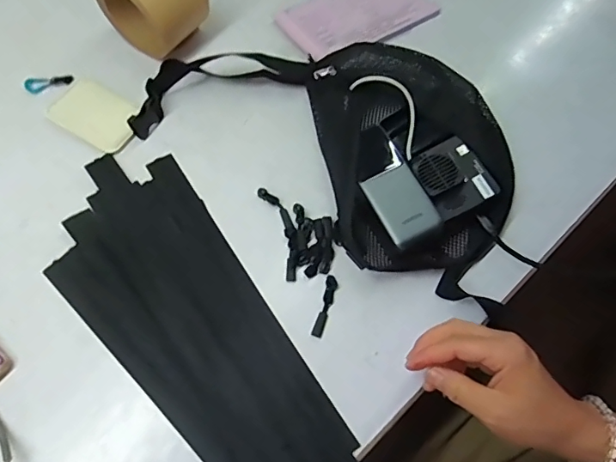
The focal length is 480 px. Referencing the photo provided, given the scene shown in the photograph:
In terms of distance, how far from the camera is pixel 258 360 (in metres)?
0.441

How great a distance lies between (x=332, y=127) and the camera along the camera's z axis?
51.3cm

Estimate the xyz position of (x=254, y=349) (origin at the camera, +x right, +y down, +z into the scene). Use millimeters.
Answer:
(-49, 108, 446)

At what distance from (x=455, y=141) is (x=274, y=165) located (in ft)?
0.627

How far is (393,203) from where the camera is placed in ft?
1.496

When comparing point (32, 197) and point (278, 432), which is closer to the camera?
point (278, 432)

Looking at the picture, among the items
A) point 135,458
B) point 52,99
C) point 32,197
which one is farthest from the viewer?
point 52,99

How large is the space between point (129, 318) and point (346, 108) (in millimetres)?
301

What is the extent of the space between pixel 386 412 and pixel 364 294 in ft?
0.356

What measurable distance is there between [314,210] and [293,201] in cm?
2.4

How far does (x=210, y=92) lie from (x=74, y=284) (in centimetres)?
26.0

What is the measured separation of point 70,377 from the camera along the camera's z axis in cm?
43.8

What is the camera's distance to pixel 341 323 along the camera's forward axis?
1.514 ft

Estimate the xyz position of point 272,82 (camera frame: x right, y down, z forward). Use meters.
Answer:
(-0.040, -0.171, 0.561)

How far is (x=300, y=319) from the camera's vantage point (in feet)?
1.512

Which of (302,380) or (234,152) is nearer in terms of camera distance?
(302,380)

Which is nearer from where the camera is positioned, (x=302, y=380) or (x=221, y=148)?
(x=302, y=380)

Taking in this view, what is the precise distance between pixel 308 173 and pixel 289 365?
0.656 feet

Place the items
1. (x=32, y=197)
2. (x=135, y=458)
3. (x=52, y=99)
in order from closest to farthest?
(x=135, y=458)
(x=32, y=197)
(x=52, y=99)

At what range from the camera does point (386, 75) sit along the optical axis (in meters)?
0.519

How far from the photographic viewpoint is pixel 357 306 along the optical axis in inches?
18.40

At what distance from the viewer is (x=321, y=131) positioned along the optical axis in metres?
0.526

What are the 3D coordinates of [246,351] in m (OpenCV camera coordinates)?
(-0.056, 0.110, 0.444)
